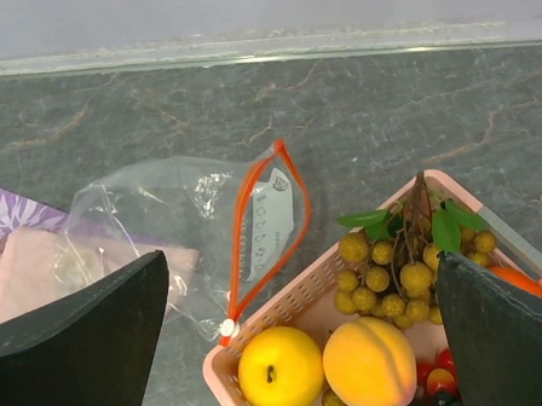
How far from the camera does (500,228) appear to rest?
41.5 cm

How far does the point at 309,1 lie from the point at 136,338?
567mm

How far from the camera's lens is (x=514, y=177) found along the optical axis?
515 millimetres

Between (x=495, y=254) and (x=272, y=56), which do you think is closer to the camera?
(x=495, y=254)

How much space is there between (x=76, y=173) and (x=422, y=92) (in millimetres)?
470

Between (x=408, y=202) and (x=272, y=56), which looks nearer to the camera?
(x=408, y=202)

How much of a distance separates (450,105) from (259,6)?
27.7 centimetres

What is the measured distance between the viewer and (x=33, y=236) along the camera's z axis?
0.581 m

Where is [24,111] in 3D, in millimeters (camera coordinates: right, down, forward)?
(-365, -136, 727)

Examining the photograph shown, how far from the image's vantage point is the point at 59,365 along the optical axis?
8.7 cm

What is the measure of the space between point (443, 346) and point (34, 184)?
561mm

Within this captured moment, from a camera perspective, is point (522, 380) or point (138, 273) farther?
point (138, 273)

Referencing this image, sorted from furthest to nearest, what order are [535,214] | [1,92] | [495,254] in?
[1,92] > [535,214] > [495,254]

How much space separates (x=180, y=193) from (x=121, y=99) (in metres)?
0.196

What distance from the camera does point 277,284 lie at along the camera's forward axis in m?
0.528

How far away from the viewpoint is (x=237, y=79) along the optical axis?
2.169 feet

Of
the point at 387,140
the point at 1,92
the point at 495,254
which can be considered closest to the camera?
the point at 495,254

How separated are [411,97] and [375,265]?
0.264m

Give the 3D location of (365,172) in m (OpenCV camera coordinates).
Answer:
(0.114, -0.037, 0.560)

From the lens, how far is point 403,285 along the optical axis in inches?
16.34

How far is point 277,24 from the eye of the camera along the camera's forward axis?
25.24 inches

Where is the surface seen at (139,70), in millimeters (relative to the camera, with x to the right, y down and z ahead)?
(-192, -195, 709)

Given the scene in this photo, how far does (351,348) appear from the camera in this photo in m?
0.402
